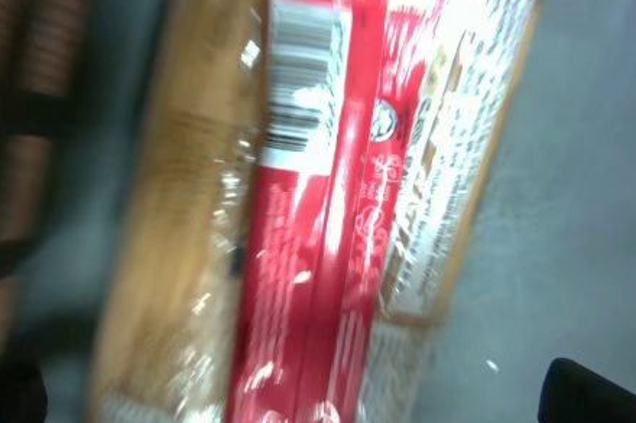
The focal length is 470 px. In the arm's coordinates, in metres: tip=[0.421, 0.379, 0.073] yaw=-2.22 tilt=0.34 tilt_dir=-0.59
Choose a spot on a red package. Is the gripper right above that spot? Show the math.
Red package: at (317, 246)
Going straight down, the gripper lands at: (281, 373)
Error right in the picture ≈ 0.007 m
Error up in the picture ≈ 0.028 m
Picture right, in the arm's axes = (cos(yaw), sin(yaw)) = (cos(-2.22), sin(-2.22)) = (-0.605, -0.797)
Picture up, in the arm's axes = (-sin(yaw), cos(yaw)) = (0.797, -0.605)
Move = error right * picture right + error up * picture up = 0.007 * (-0.605, -0.797) + 0.028 * (0.797, -0.605) = (0.018, -0.023) m
New position = tip + move = (0.421, 0.379) + (0.018, -0.023) = (0.439, 0.356) m
Distance to move = sqrt(0.018^2 + (-0.023)^2) = 0.029 m
Lined up (within 0.02 m)? 0.029 >= 0.02, so no
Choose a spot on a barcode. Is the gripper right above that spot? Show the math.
Barcode: at (310, 28)
Going straight down, the gripper lands at: (281, 373)
Error right in the picture ≈ 0.005 m
Error up in the picture ≈ 0.071 m
Picture right, in the arm's axes = (cos(yaw), sin(yaw)) = (cos(-2.22), sin(-2.22)) = (-0.605, -0.797)
Picture up, in the arm's axes = (-sin(yaw), cos(yaw)) = (0.797, -0.605)
Move = error right * picture right + error up * picture up = 0.005 * (-0.605, -0.797) + 0.071 * (0.797, -0.605) = (0.054, -0.047) m
New position = tip + move = (0.421, 0.379) + (0.054, -0.047) = (0.475, 0.332) m
Distance to move = sqrt(0.054^2 + (-0.047)^2) = 0.072 m
Lined up (within 0.02 m)? 0.072 >= 0.02, so no
